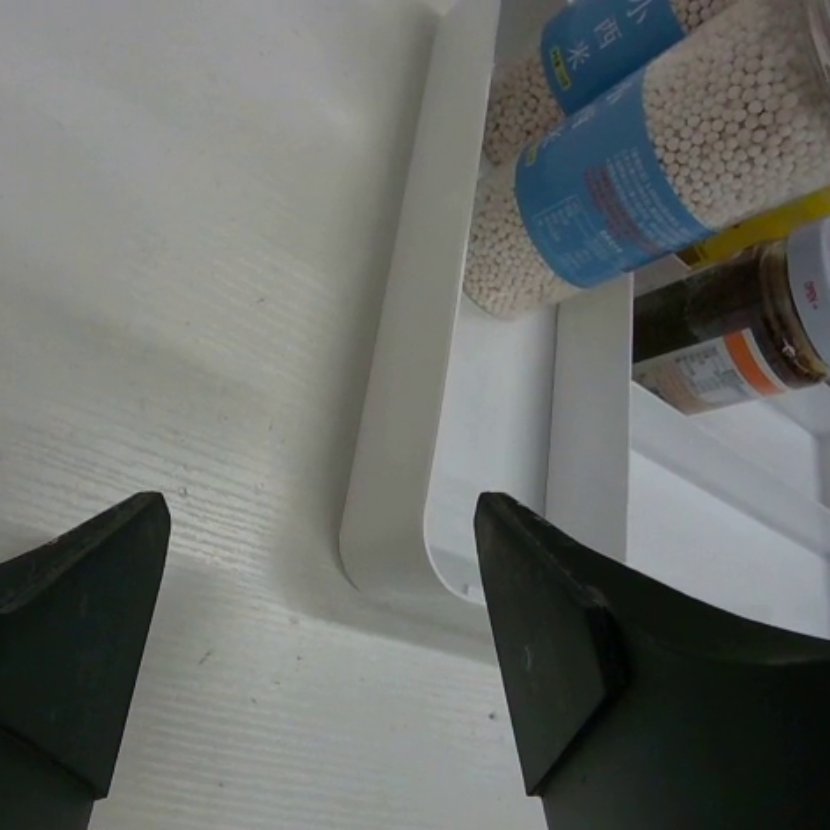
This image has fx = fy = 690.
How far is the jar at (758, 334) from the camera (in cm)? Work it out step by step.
Real span ≈ 5.7 cm
Edge pixels: (740, 255), (773, 395)
Apparent span = √((773 - 740)² + (395 - 255)²) = 144 px
Depth = focal length · real span / apparent span = 690 · 5.7 / 144 = 27.3 cm
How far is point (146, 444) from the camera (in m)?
0.191
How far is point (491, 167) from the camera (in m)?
0.305
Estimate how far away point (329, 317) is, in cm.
23.7
